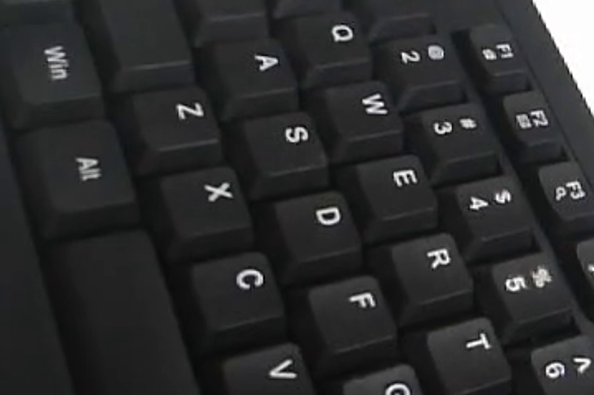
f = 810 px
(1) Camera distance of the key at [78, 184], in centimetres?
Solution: 14.7 centimetres or so.
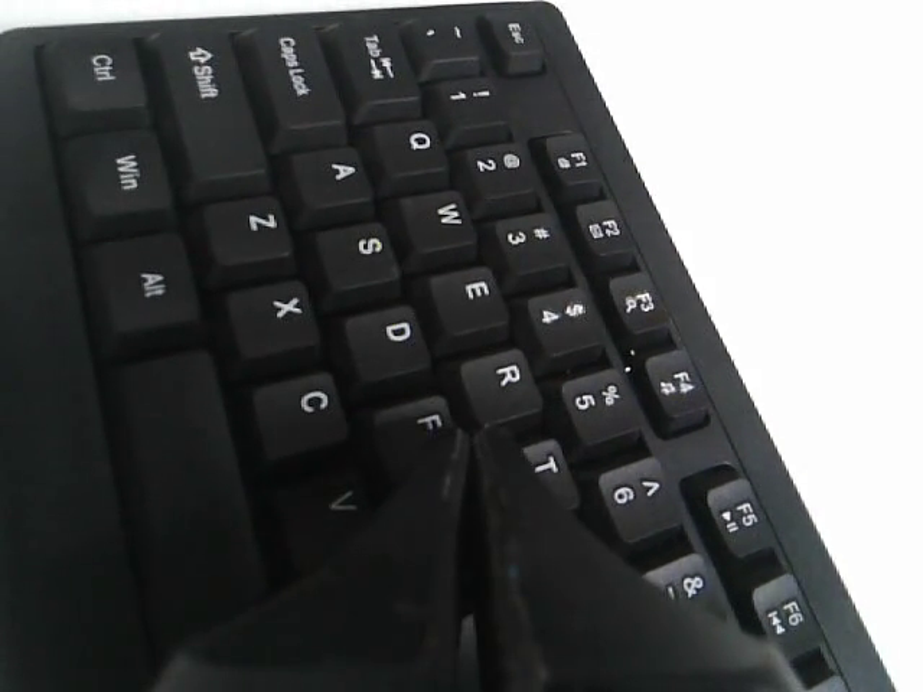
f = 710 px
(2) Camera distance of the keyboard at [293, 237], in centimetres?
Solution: 14.1 centimetres or so.
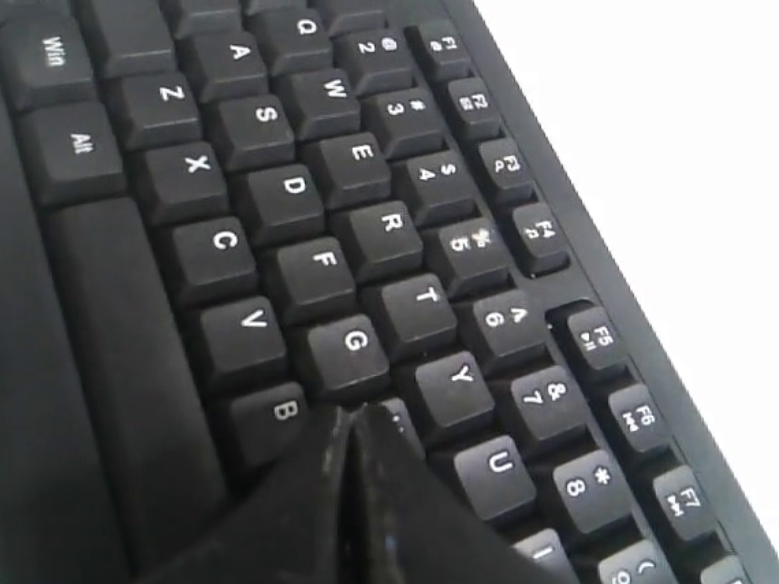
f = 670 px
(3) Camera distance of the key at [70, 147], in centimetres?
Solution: 13.9 centimetres or so.
